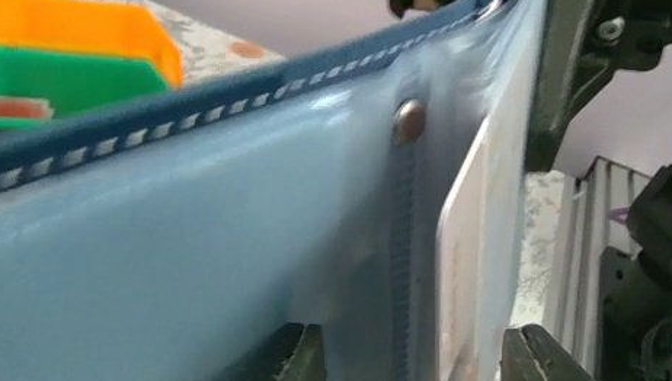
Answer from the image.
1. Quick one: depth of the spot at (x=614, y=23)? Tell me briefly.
Around 170 mm.
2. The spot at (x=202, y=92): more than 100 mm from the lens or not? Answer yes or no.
No.
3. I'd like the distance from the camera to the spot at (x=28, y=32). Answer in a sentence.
The spot at (x=28, y=32) sits about 631 mm away.
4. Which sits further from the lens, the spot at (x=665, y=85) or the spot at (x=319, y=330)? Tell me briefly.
Looks like the spot at (x=665, y=85).
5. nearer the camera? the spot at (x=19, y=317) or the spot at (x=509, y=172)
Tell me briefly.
Going with the spot at (x=19, y=317).
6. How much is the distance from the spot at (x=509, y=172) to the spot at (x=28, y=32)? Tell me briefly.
About 627 mm, straight-line.
